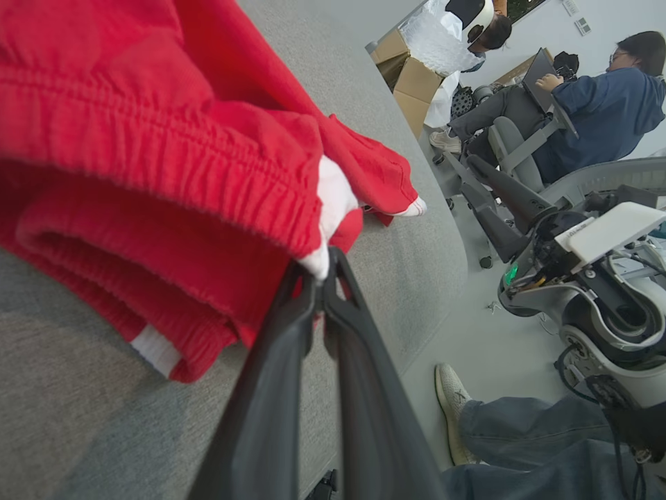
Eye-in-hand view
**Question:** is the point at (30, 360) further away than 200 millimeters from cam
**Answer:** no

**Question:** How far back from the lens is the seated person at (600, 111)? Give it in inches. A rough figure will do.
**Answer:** about 50 inches

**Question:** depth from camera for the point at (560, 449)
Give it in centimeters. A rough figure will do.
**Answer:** about 68 centimeters

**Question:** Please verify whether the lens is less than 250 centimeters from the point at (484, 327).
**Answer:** yes

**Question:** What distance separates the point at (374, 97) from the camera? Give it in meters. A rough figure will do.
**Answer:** about 0.45 meters

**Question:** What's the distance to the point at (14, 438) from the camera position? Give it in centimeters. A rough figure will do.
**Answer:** about 9 centimeters

